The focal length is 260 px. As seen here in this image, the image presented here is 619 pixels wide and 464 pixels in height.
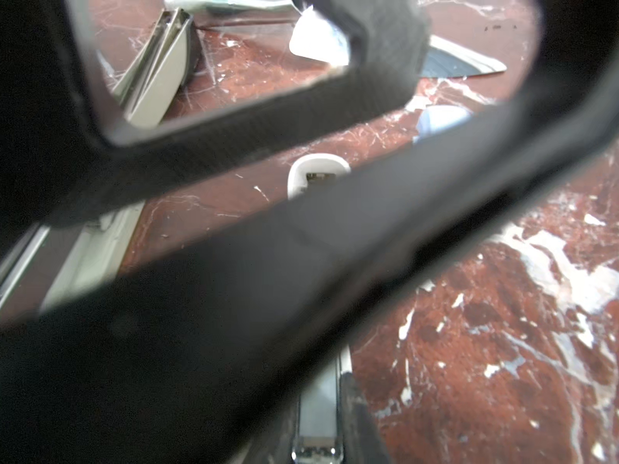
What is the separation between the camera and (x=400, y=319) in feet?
0.378

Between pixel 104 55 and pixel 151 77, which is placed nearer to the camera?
pixel 151 77

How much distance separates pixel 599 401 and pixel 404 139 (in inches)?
5.69

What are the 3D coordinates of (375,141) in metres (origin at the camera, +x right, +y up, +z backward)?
(0.043, 0.055, -0.169)

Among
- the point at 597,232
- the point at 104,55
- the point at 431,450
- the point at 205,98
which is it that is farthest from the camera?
the point at 104,55

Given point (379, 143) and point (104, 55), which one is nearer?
point (379, 143)

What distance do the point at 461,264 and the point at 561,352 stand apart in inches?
1.87

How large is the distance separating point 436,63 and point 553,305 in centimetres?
17.3

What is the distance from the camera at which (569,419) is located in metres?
0.094

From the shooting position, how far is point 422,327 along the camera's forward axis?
113 millimetres

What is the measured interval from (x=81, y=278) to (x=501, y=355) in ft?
0.623

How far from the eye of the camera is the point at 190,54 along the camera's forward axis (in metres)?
0.214

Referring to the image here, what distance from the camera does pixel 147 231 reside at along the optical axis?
148mm

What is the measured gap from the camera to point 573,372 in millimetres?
101

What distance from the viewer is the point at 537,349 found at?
0.346 feet

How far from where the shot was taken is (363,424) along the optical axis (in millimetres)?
67

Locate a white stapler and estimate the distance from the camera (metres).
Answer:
(317, 401), 0.086 metres

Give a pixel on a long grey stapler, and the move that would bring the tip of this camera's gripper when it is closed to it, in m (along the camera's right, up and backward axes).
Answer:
(158, 80), offset (-0.102, 0.146, -0.084)

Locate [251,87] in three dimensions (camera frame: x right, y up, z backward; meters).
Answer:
(-0.045, 0.106, -0.207)
